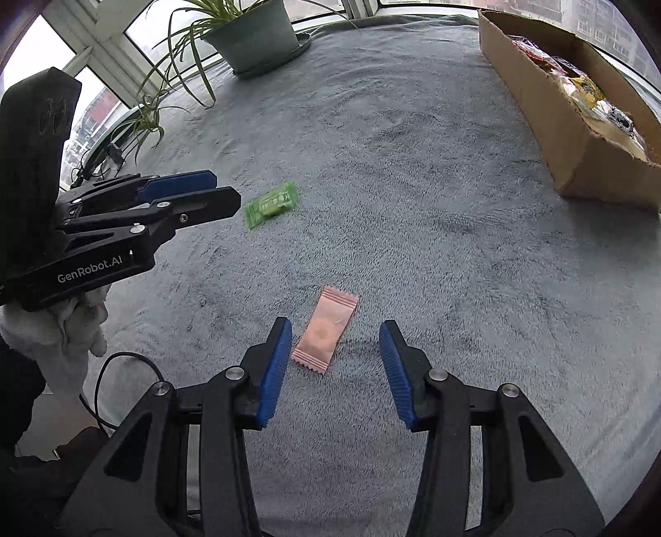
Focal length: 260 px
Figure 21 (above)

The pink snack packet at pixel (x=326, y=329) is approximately 2.1 centimeters in width.
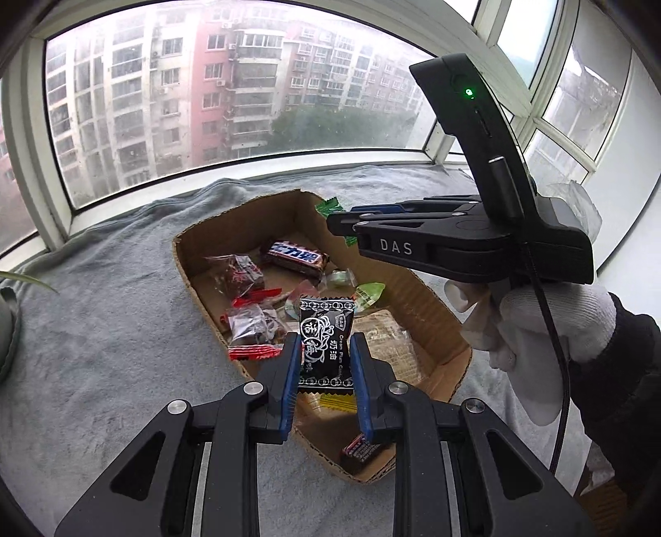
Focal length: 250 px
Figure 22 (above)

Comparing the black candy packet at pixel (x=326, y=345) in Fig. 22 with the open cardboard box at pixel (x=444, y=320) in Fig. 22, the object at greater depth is the open cardboard box.
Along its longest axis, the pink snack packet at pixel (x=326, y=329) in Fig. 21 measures 5.0 centimeters.
